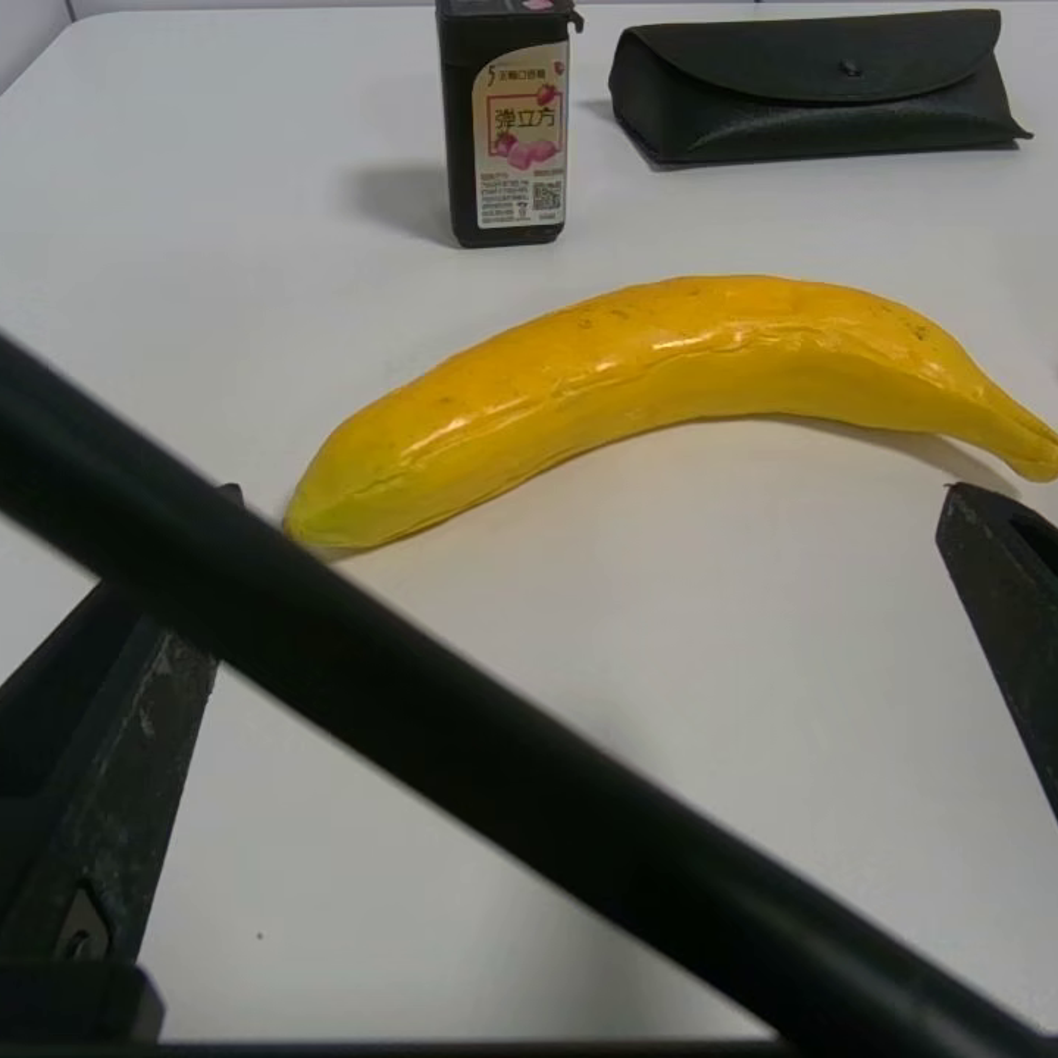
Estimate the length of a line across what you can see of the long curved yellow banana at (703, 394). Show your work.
Real size ≈ 17.0 cm
Endpoints: (333, 431), (977, 367)
Size in the image = √((977 − 333)² + (431 − 367)²) = 647 px
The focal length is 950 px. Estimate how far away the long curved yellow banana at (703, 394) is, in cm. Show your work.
Depth = focal length × real size / size in the image = 950 × 17.0 / 647 = 25.0 cm
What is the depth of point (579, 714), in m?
0.206
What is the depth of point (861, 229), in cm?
35.7
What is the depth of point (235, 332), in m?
0.313
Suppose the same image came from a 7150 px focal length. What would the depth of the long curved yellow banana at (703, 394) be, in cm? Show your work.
Depth = focal length × real size / size in the image = 7150 × 17.0 / 647 = 187.9 cm
